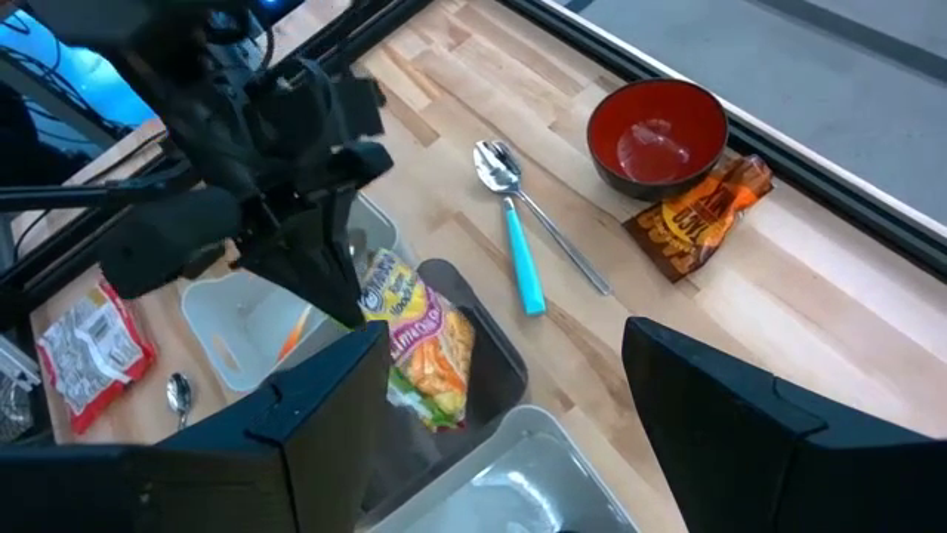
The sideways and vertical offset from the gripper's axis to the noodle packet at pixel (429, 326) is 4 centimeters to the left and 10 centimeters down.
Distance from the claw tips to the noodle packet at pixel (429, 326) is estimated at 22 centimeters.
